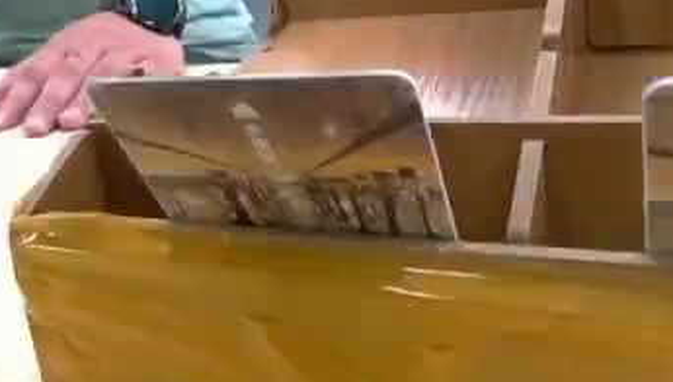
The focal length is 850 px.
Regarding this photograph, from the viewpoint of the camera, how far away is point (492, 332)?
0.477 feet

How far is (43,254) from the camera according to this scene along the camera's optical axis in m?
0.169

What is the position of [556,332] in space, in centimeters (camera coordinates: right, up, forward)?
(3.3, -2.2, 14.2)

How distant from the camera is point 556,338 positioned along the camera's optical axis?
143 mm

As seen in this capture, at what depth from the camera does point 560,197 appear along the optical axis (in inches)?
6.54

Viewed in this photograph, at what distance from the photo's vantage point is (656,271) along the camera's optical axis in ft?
0.442

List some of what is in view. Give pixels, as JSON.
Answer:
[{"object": "brown card", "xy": [277, 156]}]

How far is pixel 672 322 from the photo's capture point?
0.137 m

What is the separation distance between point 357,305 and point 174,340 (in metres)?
0.040

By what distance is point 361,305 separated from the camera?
0.151 m

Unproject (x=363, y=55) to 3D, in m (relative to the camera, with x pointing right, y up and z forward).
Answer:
(0.007, 0.043, 0.272)

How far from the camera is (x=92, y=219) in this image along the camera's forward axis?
0.165m
